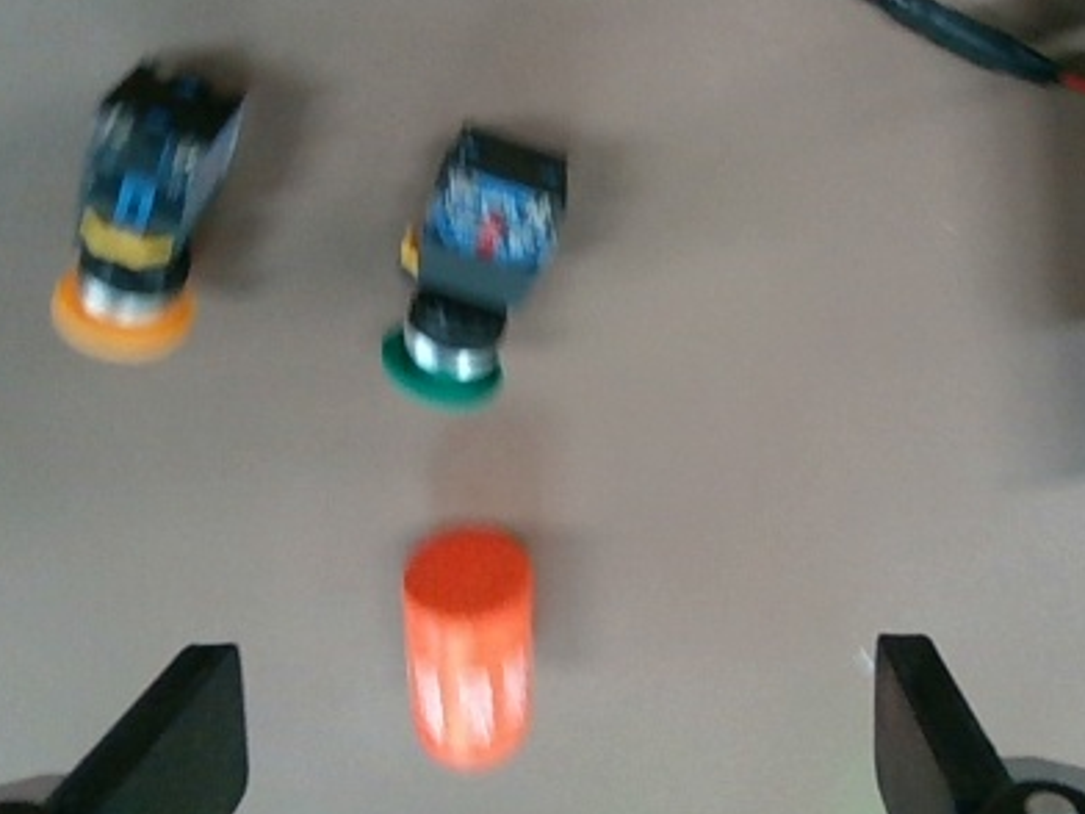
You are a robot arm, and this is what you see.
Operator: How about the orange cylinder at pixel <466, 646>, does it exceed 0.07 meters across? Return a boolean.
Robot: false
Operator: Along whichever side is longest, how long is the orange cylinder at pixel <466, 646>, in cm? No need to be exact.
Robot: 9 centimeters
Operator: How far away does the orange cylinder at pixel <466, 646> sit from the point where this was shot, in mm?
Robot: 364 millimeters
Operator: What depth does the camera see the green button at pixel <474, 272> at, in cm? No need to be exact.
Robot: 30 centimeters
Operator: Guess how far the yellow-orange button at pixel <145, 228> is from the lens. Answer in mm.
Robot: 284 millimeters
